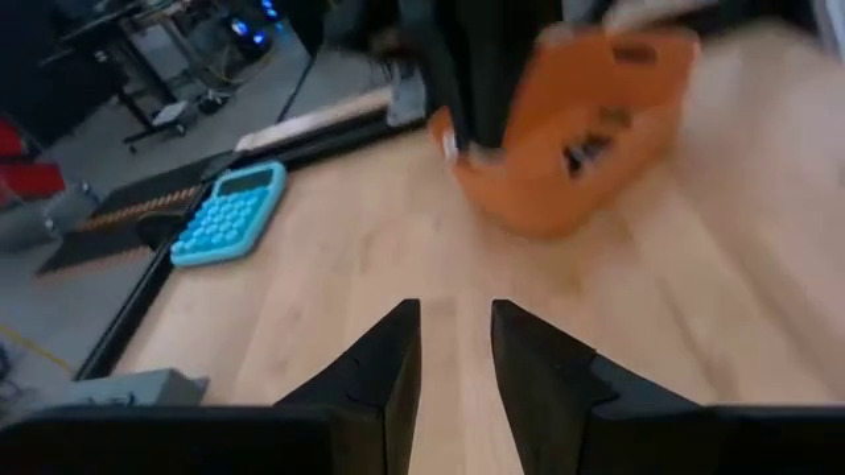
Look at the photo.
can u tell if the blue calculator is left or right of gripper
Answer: The blue calculator? left.
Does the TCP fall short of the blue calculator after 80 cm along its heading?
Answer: No
